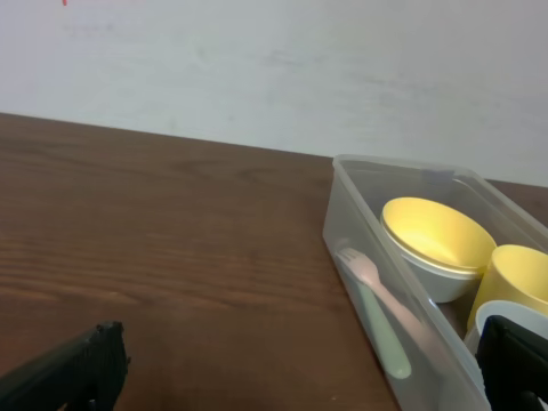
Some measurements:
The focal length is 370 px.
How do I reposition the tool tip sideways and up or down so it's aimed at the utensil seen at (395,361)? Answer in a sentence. I'd say 3 in right and 7 in down.
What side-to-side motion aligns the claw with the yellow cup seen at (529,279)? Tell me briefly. 8 in right, approximately.
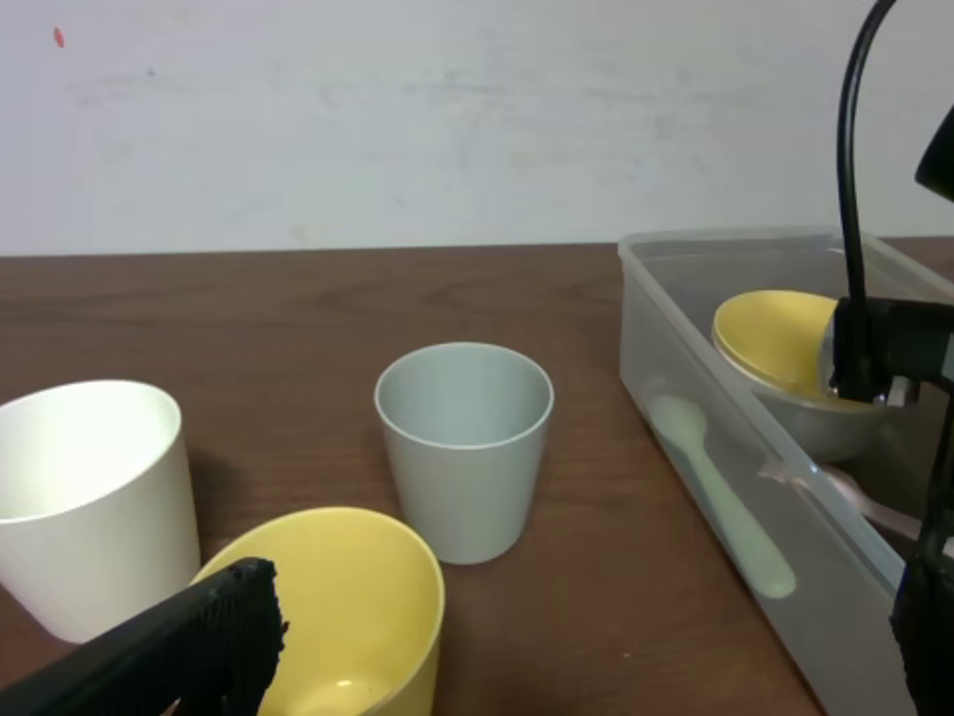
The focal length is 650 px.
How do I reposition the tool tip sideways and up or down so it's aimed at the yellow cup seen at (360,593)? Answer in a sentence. I'd say 3 in left and 4 in down.
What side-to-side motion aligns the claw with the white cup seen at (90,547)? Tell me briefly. 7 in left, approximately.
